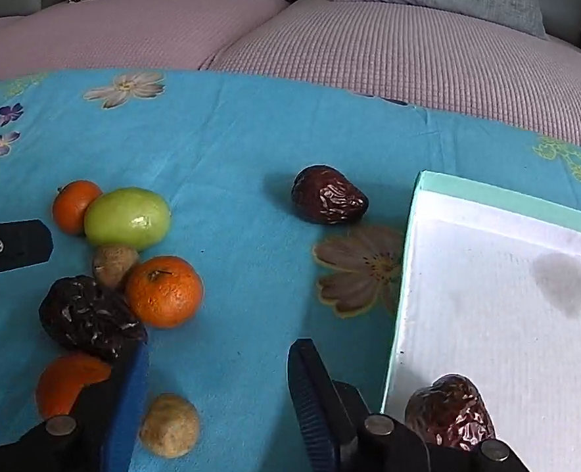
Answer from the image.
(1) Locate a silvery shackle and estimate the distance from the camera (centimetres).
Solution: I can't see the silvery shackle here.
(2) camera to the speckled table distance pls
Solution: I'd need a view that shows the speckled table, and this one doesn't.
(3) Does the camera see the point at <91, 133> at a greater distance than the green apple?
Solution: yep
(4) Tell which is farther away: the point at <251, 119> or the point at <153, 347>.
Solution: the point at <251, 119>
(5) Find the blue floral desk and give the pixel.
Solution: <243, 137>
